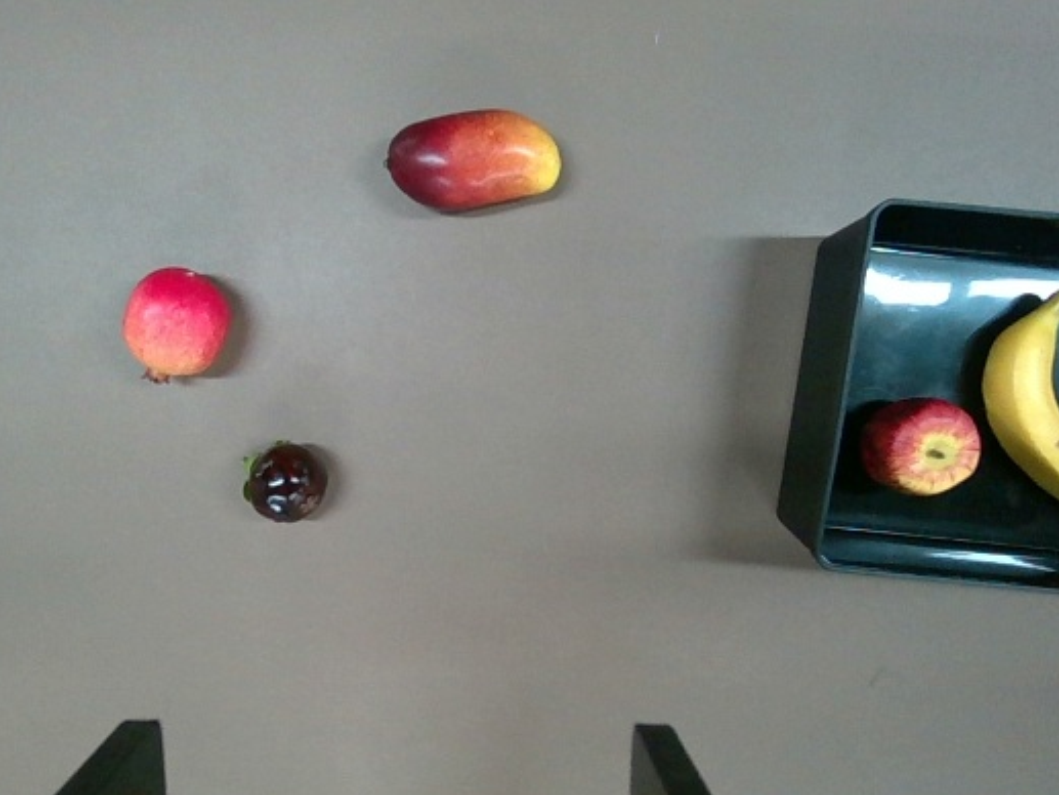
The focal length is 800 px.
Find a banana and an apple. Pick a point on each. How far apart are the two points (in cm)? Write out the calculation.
Banana: pixel (1039, 396), depth ~ 57.0 cm
Apple: pixel (920, 445), depth ~ 55.2 cm
Gap in the image plane ~ 10.4 cm
Depth gap = 57.0 - 55.2 = 1.8 cm
Distance = sqrt(gap in the image plane**2 + depth gap**2) = sqrt(10.4**2 + 1.8**2) = 10.6 cm
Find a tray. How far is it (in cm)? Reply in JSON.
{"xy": [840, 406], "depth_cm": 51.0}
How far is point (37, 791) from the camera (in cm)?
70.0
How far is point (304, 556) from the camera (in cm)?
65.3
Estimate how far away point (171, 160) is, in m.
0.608
